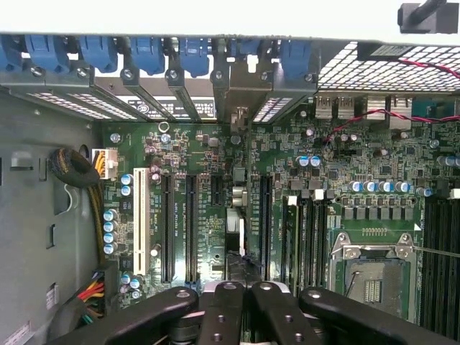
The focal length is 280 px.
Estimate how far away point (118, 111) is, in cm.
19.2
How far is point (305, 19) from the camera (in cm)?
8.6
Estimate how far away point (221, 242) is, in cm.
24.0
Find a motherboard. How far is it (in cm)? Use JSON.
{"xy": [328, 204], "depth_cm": 23.2}
